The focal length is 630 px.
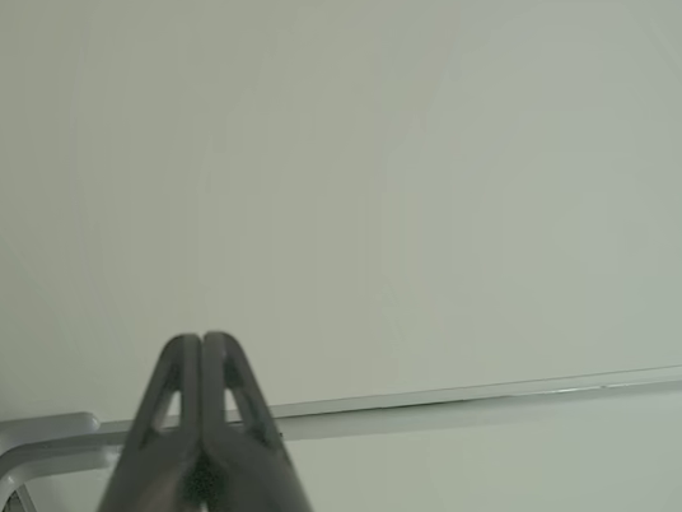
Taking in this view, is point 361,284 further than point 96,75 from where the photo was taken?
Yes

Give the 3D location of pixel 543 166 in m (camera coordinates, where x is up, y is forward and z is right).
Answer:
(0.093, 0.714, 0.210)

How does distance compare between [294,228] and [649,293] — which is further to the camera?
[649,293]

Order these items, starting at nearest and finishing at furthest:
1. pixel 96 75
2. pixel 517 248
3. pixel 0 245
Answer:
pixel 96 75
pixel 0 245
pixel 517 248

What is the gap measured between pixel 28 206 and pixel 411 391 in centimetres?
54.2

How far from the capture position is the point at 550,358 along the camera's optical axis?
2.804 ft

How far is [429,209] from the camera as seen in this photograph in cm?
72.0

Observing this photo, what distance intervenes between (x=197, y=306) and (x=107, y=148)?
221mm

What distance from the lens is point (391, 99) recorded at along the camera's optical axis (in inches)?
25.66

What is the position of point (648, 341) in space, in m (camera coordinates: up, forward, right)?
(-0.111, 0.858, 0.384)

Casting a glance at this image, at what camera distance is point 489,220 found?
0.74m

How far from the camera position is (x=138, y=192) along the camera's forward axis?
2.165 feet

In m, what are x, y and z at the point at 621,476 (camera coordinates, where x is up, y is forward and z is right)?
(-0.326, 0.969, 0.408)

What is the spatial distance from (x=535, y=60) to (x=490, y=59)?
0.04 meters

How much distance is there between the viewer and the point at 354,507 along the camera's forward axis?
0.96 m

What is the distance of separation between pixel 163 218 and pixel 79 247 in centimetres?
10.8

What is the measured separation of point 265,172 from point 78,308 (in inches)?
11.43

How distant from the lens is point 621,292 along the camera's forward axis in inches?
31.98

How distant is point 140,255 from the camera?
697mm

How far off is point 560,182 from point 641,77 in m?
0.12

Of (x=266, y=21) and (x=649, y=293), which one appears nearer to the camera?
(x=266, y=21)

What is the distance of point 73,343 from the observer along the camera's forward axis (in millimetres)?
748

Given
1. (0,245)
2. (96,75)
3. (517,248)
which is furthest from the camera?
(517,248)
